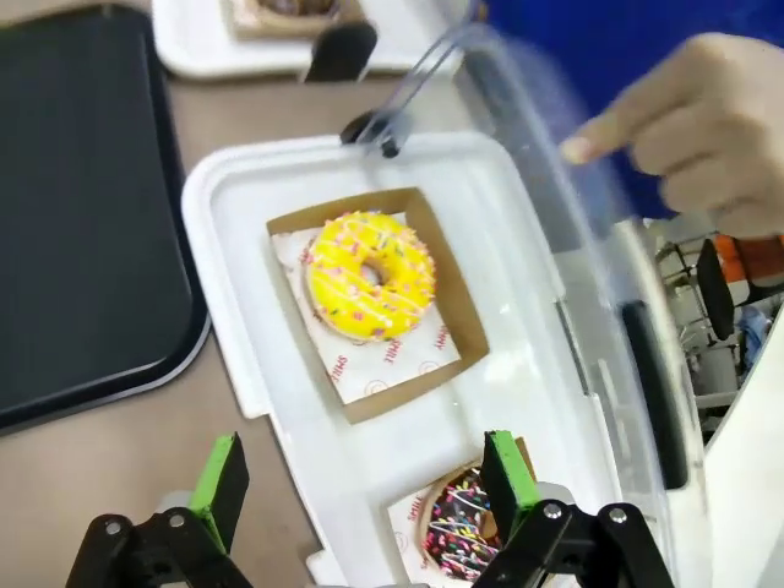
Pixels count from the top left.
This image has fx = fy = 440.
> If this photo were mirrored side-to-side, on which side of centre would the black tray seen at column 104, row 319 be: right or left?
right
> Compared with panning right, does panning the camera left carry more or less chance of the black tray seen at column 104, row 319 blocking the middle of the view?
more
